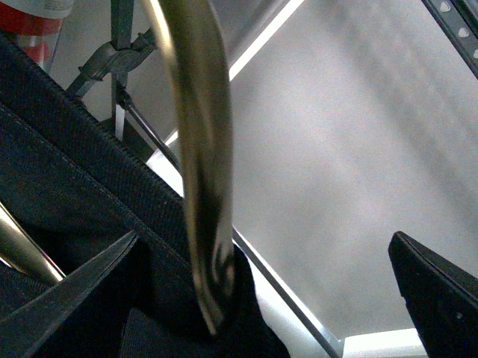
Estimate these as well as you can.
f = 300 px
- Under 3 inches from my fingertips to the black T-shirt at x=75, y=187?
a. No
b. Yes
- b
